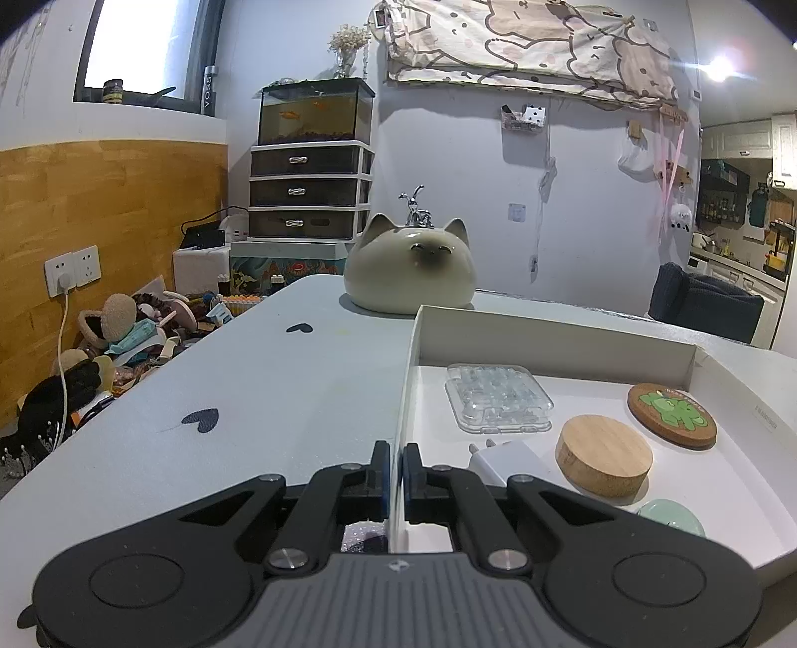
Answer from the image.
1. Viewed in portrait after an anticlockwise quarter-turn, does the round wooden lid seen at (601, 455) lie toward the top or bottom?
top
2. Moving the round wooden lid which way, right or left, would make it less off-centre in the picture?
left
